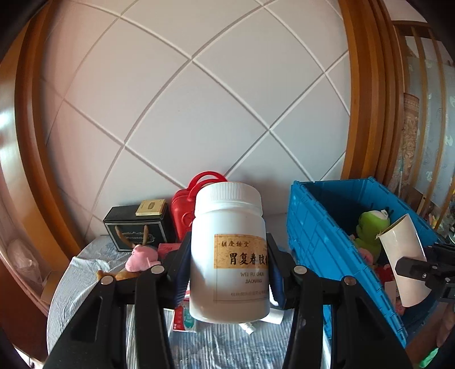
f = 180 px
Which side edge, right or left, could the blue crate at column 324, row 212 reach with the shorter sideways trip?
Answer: right
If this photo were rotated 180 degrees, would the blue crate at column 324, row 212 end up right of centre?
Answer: no
